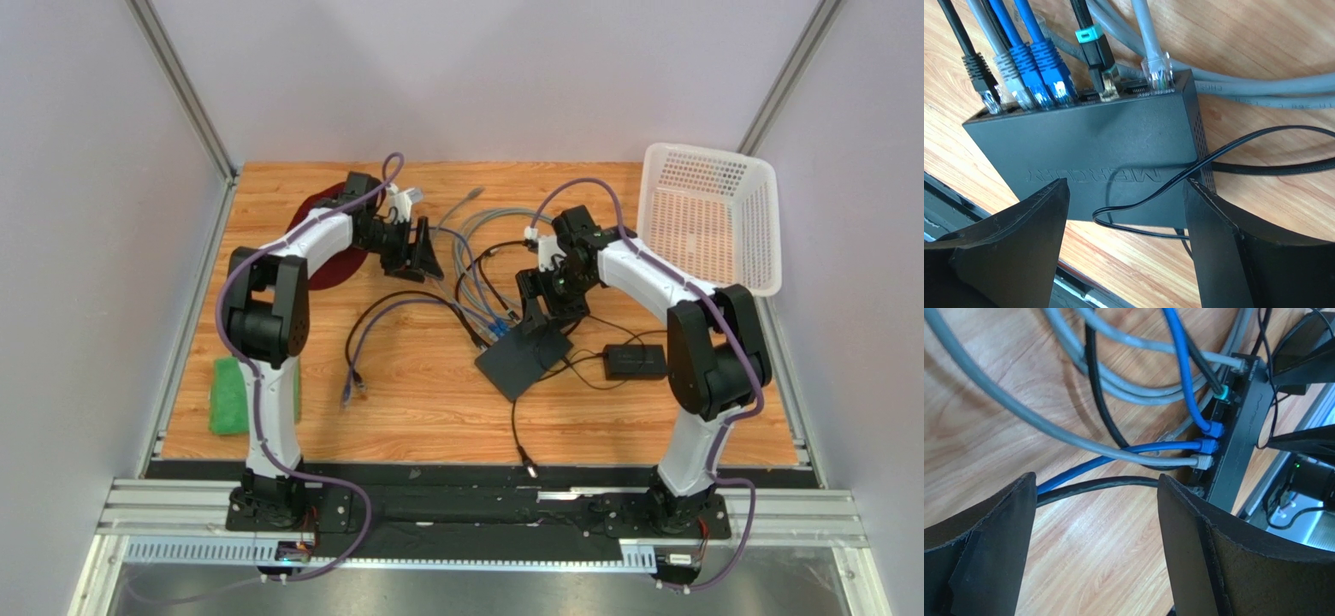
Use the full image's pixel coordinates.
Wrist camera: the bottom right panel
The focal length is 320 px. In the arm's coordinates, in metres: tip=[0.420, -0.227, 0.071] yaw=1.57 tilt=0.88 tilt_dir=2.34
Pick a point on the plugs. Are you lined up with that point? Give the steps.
Plugs: at (1207, 446)
Going straight down, the gripper lands at: (1034, 453)
Error right in the image ≈ 0.149 m
Error up in the image ≈ -0.020 m (as if seen from straight overhead; perspective puts the point's pixel above the landing spot)
Image right, in the arm's axes = (cos(yaw), sin(yaw)) = (cos(1.57), sin(1.57)) = (0.001, 1.000)
Image up, in the arm's axes = (-sin(yaw), cos(yaw)) = (-1.000, 0.001)
Move = error right × image right + error up × image up = 0.149 × (0.001, 1.000) + (-0.020) × (-1.000, 0.001) = (0.020, 0.149) m
New position = tip + move = (0.420, -0.227) + (0.020, 0.149) = (0.440, -0.078) m
Distance to move = √(0.020² + 0.149²) = 0.150 m
Lined up (within 0.02 m)? 0.150 ≥ 0.02, so no
